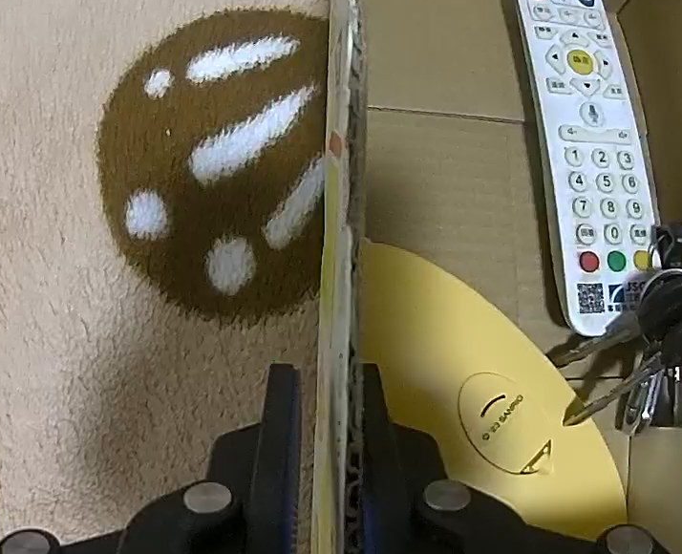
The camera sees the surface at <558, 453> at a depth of 181 millimeters.
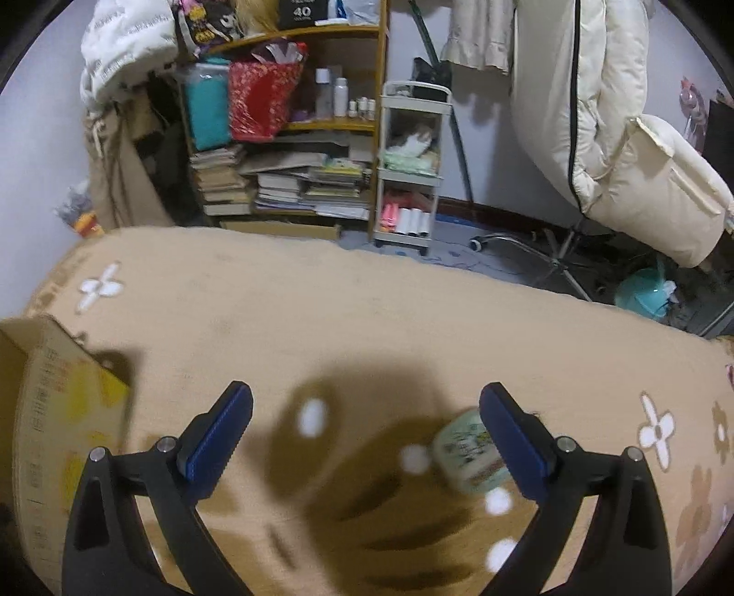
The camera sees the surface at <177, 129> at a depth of 770 millimeters.
